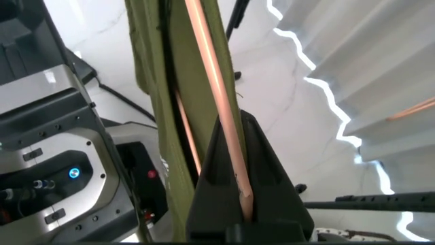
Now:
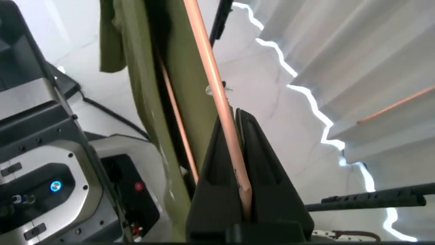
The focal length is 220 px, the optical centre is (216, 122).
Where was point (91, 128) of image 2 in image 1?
[107, 115]
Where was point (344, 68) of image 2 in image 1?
[366, 62]
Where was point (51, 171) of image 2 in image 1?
[70, 158]
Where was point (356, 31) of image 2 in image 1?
[383, 23]
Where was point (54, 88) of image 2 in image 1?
[73, 75]
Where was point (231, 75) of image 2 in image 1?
[247, 65]
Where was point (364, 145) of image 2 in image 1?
[382, 143]
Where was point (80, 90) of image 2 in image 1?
[96, 76]
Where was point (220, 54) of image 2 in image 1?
[237, 43]
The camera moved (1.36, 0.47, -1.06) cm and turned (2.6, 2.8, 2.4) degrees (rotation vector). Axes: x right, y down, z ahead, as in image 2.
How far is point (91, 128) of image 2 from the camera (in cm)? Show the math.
Same point in image 1: (107, 115)
Lens distortion: small
Corrected for the turn = (107, 115) rotated by (-2.6, -2.8, -2.4) degrees = (93, 130)
Parallax in x = 93 - 91 = 2 px, too small to triangulate
Estimated depth ≈ 102.3 cm
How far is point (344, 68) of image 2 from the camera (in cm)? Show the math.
Same point in image 1: (366, 62)
Lens distortion: small
Corrected for the turn = (366, 62) rotated by (-2.6, -2.8, -2.4) degrees = (347, 69)
Parallax in x = 347 - 344 = 3 px, too small to triangulate
Estimated depth ≈ 120.0 cm
